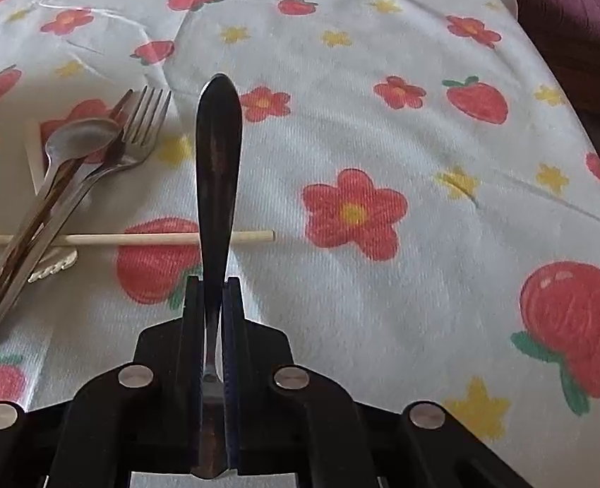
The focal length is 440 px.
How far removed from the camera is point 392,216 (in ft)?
0.733

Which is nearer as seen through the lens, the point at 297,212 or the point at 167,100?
the point at 297,212

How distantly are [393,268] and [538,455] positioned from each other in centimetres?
11.8

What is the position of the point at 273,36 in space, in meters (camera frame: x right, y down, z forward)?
(-0.016, -0.162, 0.315)

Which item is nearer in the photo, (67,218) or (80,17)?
(67,218)

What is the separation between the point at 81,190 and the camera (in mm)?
222

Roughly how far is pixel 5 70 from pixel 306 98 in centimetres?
26.3

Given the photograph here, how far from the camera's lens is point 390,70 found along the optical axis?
0.968 ft

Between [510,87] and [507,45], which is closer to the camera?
[510,87]

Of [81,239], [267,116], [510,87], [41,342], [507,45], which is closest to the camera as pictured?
[41,342]

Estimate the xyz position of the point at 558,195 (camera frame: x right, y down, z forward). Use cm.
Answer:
(16.4, -2.4, 23.7)

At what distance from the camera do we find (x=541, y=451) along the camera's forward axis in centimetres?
15.9

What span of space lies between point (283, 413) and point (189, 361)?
2.3 centimetres

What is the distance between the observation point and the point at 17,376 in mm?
162

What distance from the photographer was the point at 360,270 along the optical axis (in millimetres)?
206

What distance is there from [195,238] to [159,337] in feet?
0.384

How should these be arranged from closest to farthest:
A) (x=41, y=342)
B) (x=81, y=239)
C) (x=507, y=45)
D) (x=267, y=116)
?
(x=41, y=342), (x=81, y=239), (x=267, y=116), (x=507, y=45)

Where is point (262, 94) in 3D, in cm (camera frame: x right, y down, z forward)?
(-2.3, -9.8, 27.3)

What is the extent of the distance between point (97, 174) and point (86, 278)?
7.0 cm

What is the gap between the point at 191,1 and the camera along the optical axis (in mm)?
349

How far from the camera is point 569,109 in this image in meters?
0.286

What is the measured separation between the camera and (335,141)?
25.2 cm
